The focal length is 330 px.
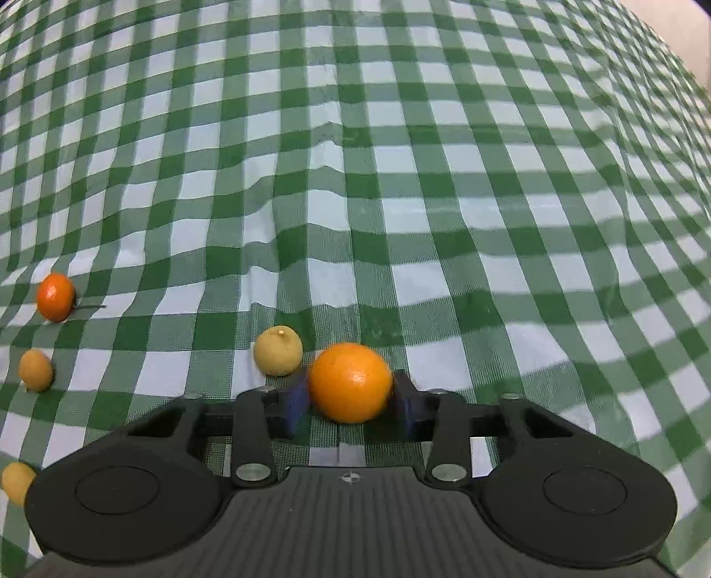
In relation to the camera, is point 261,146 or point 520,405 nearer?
point 520,405

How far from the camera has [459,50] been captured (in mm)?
276

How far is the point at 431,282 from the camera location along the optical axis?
20.3cm

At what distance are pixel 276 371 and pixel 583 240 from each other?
238 mm

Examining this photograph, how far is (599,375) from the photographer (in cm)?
14.7

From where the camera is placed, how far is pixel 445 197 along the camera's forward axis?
23.9cm

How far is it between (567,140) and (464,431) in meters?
0.314

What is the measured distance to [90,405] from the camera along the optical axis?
0.141m

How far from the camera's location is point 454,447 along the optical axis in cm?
6.6

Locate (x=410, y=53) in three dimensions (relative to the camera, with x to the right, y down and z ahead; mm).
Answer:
(62, -257, 277)

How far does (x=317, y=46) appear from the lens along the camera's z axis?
0.275 metres

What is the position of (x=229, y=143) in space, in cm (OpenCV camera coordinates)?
(-11.4, -14.3, 27.0)

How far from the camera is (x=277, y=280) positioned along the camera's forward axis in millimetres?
206

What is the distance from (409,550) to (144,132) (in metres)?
0.377

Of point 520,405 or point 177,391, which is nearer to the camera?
point 520,405

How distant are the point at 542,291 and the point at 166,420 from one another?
213 millimetres
